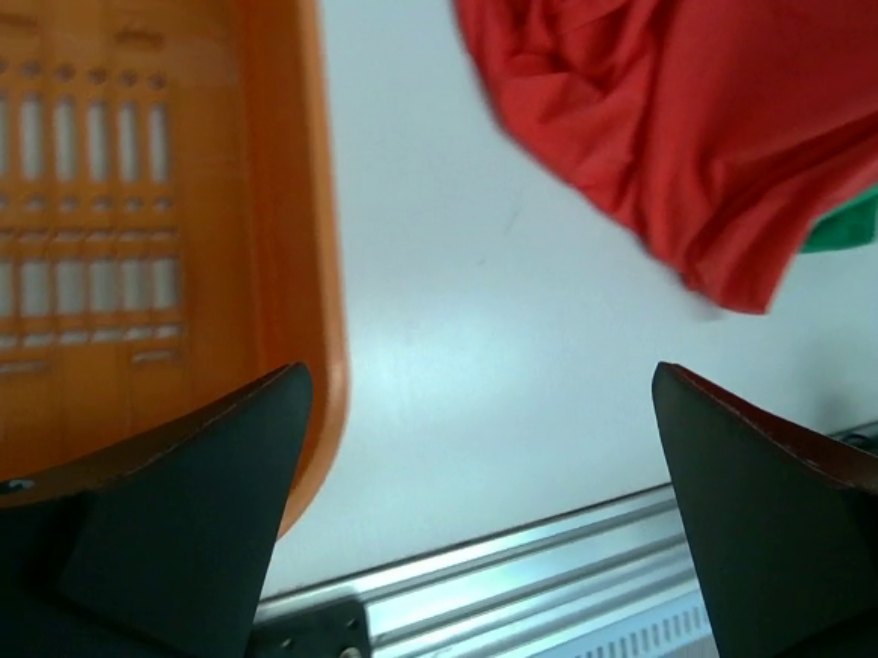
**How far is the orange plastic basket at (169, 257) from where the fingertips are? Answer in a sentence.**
The orange plastic basket is located 11.2 in from the end effector's fingertips.

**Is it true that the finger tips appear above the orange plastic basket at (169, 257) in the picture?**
No.

